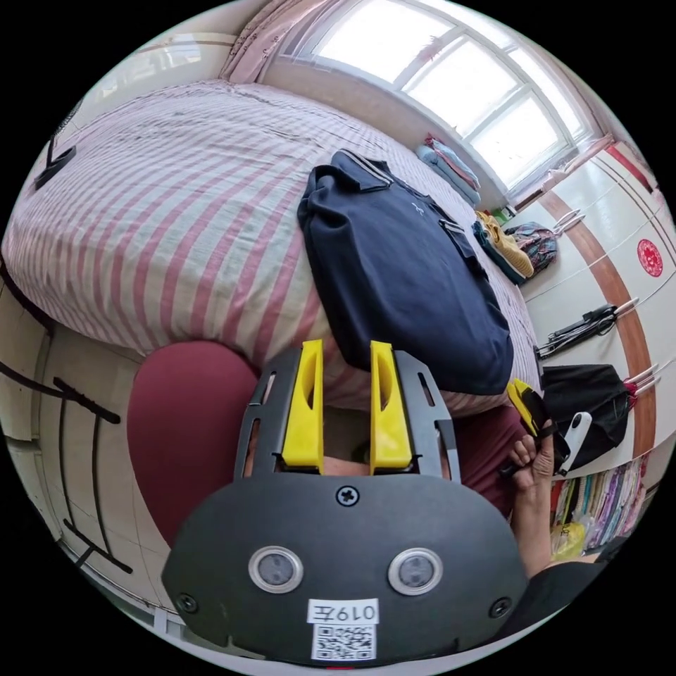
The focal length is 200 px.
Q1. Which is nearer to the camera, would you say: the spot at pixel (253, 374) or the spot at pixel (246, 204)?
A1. spot at pixel (253, 374)

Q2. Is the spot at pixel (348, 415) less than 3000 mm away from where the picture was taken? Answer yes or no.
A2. Yes.

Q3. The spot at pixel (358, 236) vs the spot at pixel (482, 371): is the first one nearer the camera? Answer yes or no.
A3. Yes.

